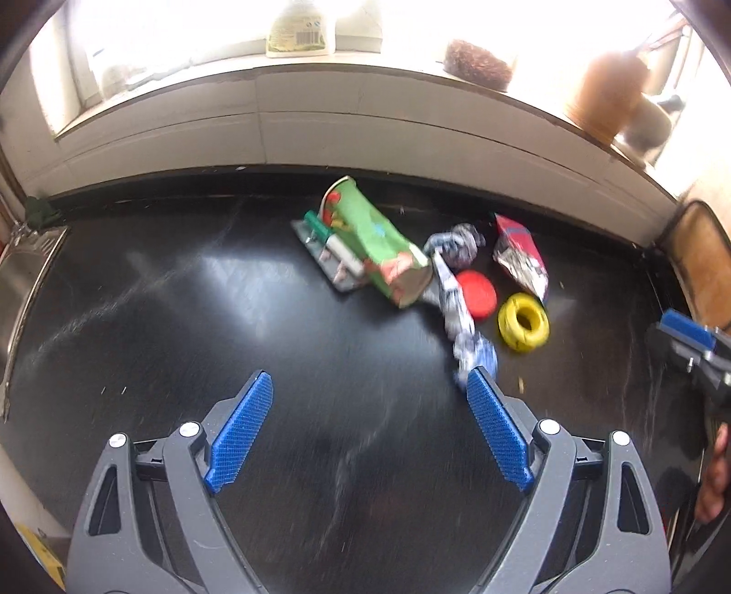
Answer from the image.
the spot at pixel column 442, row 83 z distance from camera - 214 mm
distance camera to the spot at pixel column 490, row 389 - 97 mm
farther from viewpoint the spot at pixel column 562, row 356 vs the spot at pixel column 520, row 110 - the spot at pixel column 562, row 356
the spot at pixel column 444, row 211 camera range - 346 mm
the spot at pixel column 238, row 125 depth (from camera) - 261 mm
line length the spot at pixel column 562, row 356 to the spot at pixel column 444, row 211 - 234 mm
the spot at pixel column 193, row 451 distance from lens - 61 mm
